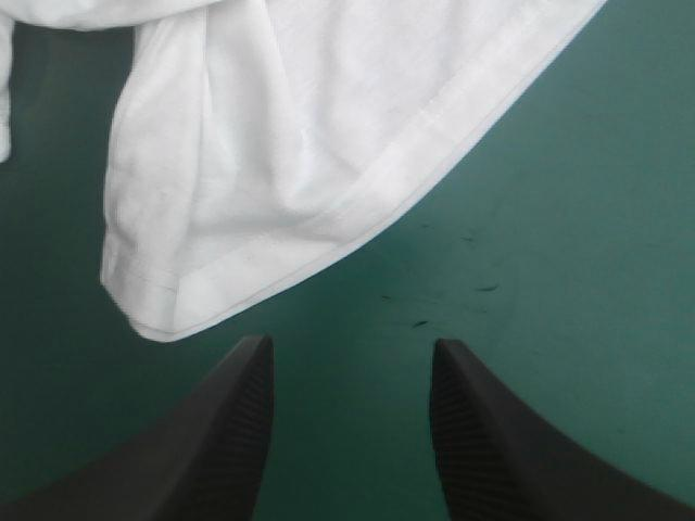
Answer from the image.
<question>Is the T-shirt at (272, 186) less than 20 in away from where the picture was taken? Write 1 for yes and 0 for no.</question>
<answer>1</answer>
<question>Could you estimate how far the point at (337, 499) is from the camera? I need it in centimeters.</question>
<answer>24.1 cm</answer>
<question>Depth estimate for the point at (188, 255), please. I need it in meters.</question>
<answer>0.225 m</answer>
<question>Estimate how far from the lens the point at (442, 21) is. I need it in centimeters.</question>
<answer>21.3 cm</answer>
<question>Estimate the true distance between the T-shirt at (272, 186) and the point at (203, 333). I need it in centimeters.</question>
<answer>7.0 cm</answer>
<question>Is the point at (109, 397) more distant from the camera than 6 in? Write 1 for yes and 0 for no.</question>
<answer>1</answer>
